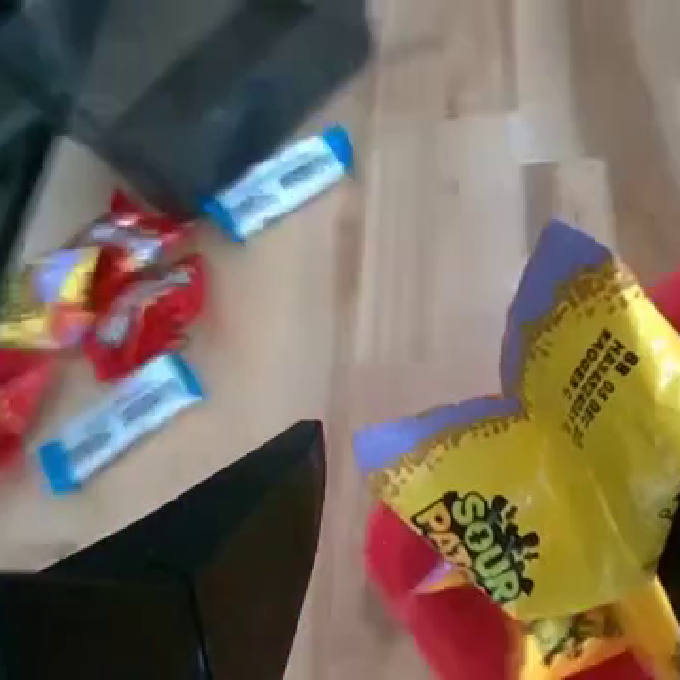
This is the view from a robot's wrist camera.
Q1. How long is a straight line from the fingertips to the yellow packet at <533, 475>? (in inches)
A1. 0.6

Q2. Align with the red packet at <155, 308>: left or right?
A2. left

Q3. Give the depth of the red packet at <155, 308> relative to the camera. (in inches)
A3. 12.5

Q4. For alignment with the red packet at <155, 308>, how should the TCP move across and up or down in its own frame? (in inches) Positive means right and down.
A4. (-5.9, 1.6)

